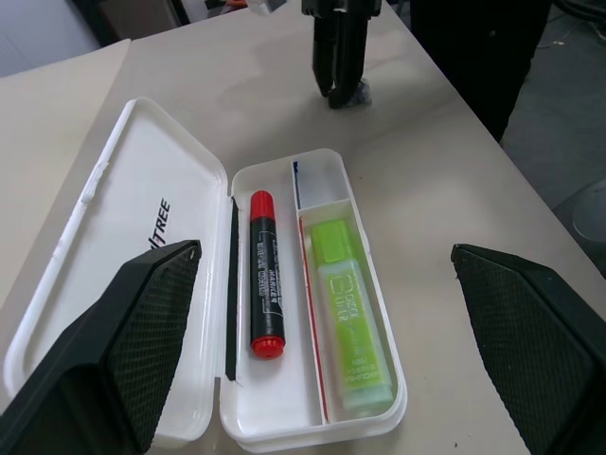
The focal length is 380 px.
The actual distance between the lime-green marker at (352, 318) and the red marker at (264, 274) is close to 5.8 centimeters.
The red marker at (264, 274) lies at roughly 22.4 centimeters from the camera.
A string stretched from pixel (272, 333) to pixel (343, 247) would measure 6.9 centimeters.
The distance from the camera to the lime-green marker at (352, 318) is 20.1 centimeters.
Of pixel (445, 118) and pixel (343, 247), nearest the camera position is pixel (343, 247).
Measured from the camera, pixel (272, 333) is 19.8 centimeters away.
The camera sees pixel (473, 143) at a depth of 28.4 centimeters.
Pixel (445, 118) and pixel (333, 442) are 26.2 centimeters apart.
